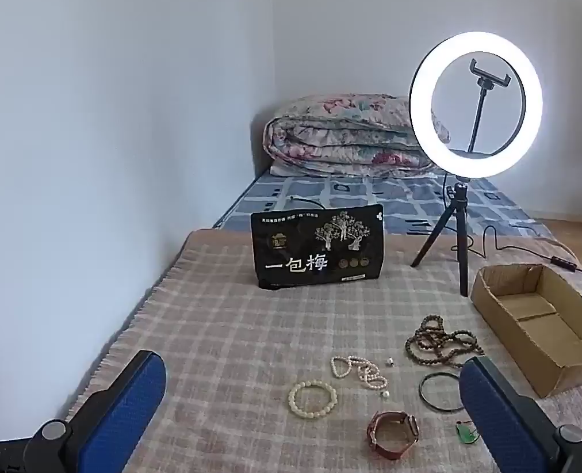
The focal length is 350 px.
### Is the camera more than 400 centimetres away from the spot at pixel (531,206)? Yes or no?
No

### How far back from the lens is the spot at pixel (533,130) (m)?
0.506 metres

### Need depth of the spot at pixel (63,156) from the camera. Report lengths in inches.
15.9 inches

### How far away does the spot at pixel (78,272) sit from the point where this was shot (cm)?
44.5 centimetres

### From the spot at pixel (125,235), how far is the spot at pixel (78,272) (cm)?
13.7 centimetres

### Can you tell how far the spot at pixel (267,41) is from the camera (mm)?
1525 millimetres

